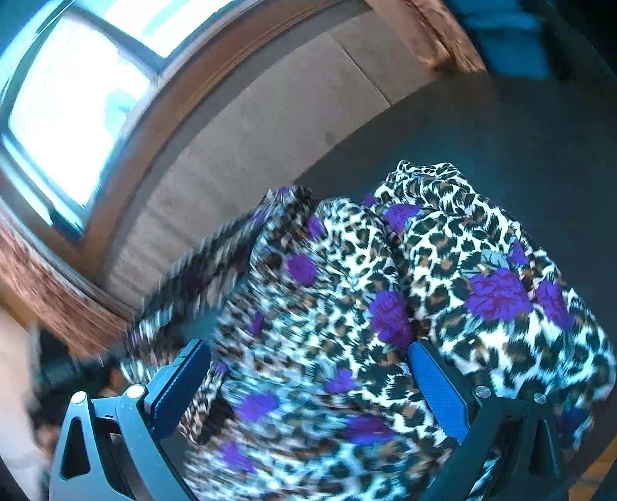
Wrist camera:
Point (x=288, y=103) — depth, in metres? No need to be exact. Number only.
0.49
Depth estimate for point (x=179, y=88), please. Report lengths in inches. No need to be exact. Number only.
17
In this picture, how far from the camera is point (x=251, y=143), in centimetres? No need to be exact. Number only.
54
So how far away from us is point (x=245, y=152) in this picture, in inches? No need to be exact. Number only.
22
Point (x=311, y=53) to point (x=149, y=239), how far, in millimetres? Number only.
715
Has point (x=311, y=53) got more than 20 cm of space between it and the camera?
yes
